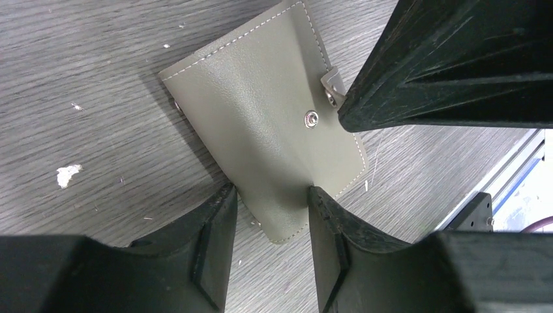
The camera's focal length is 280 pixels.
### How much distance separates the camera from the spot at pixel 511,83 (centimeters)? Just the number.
9.2

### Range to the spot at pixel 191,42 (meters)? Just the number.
0.130

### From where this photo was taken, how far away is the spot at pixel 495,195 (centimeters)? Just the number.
35.4

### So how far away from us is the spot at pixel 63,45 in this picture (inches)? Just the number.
4.1

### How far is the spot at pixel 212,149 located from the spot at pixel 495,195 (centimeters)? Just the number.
38.4

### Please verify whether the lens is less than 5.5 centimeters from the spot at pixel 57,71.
no

